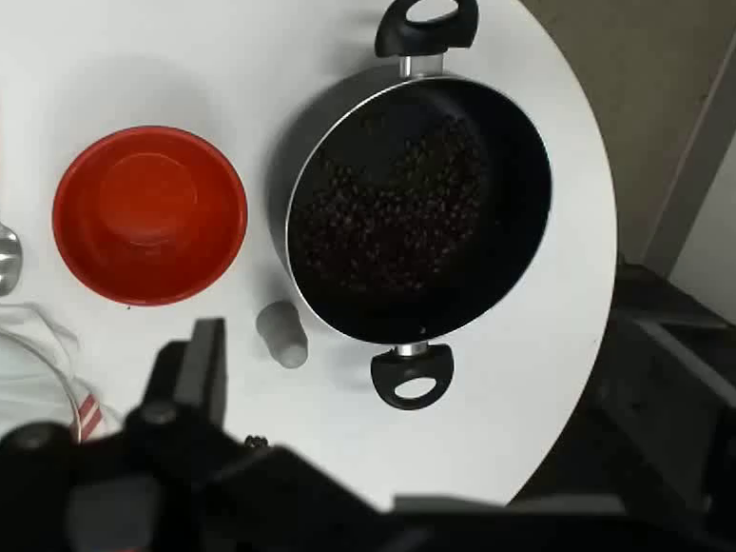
What's the 3D distance the red bowl seen at (149,199) to the pot seen at (411,177)?
Answer: About 25.2 cm
What's the distance from my viewpoint to the red bowl seen at (149,199)?
Answer: About 63.3 cm
Verify: width of the red bowl seen at (149,199) > 8 cm? Reply YES or NO.
Answer: YES
depth from camera for the pot seen at (411,177)
Answer: About 68.0 cm
